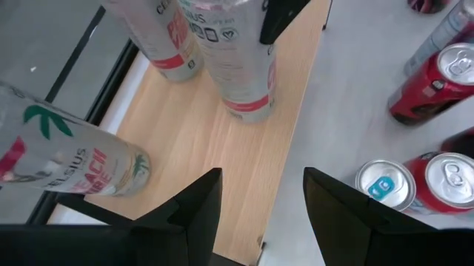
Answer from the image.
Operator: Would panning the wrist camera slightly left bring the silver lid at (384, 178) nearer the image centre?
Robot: No
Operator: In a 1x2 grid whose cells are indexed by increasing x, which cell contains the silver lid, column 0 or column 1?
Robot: Column 1
